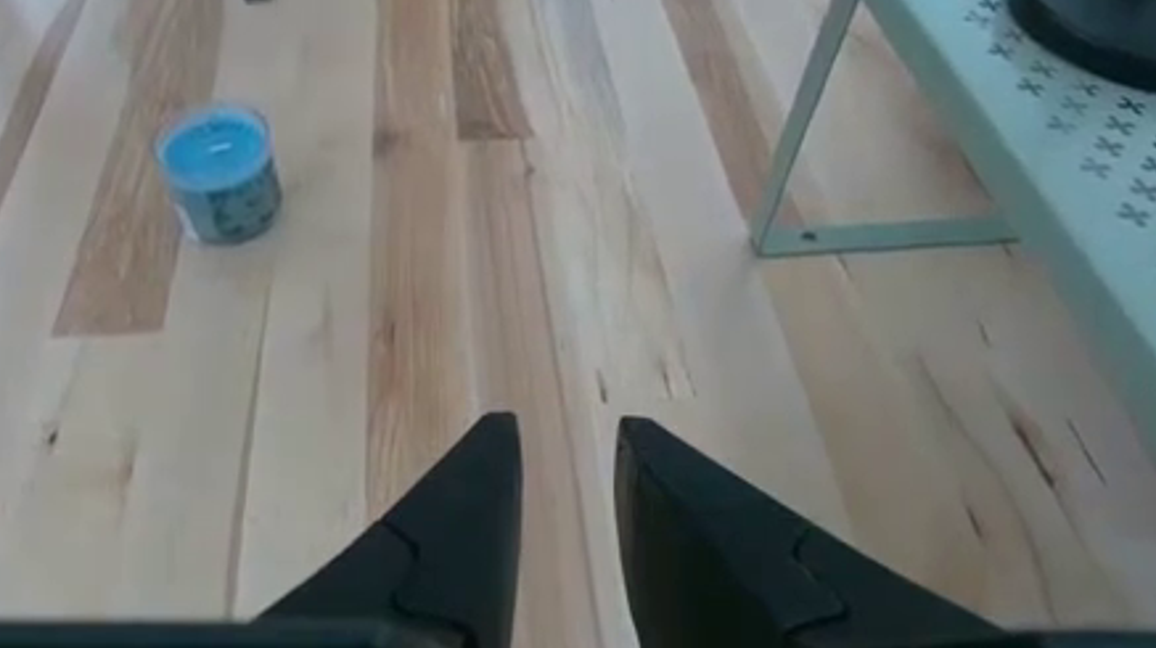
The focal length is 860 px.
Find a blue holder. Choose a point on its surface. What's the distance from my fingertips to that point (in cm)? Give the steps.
Where the fingertips would meet: at (573, 449), depth ≈ 10.9 cm
Blue holder: at (212, 149), depth ≈ 37.9 cm
Ahead = object depth - fingertip depth = 37.9 - 10.9 = 27.0 cm
Right of the fingertips ≈ -13.2 cm
Down from the fingertips ≈ -8.6 cm
Straight-line distance = √(ahead² + right² + down²) = √(27.0² + (-13.2)² + (-8.6)²) = 31.3 cm
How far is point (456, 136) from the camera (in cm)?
44.1
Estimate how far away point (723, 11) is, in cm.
51.8
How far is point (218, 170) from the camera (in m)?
0.371
